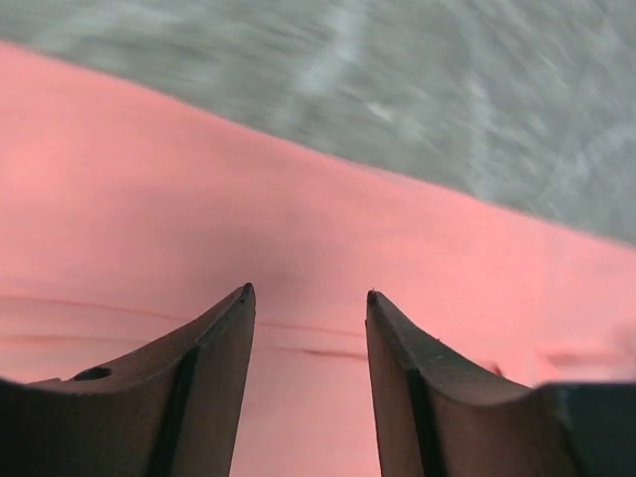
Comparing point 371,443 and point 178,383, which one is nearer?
point 178,383

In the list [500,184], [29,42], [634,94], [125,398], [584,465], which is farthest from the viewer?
[634,94]

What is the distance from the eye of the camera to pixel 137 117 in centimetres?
19.3

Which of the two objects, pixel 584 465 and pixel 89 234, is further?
pixel 89 234

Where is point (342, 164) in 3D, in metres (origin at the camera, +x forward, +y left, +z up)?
(0.251, -0.014, 0.043)

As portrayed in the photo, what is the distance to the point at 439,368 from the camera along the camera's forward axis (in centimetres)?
8.1

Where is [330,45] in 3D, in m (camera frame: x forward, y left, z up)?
(0.238, -0.007, 0.107)

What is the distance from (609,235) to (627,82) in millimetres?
148

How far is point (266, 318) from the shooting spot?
0.776 ft

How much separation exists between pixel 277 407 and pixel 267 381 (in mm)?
19

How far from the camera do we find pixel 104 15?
0.599ft

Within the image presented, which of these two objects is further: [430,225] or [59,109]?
[430,225]

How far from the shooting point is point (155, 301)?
206mm

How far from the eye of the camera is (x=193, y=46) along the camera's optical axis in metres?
0.202

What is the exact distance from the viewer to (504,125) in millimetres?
319

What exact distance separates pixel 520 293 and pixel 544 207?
0.076m

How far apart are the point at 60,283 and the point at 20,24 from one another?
4.09 inches

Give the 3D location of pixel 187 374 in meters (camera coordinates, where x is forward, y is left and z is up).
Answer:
(0.081, 0.025, -0.026)

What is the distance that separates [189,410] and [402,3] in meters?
0.261

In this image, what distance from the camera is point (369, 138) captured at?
0.259 meters

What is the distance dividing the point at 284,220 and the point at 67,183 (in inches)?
4.06

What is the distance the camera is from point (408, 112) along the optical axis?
0.272 metres

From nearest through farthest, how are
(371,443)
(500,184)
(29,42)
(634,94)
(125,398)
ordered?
(125,398)
(29,42)
(371,443)
(500,184)
(634,94)
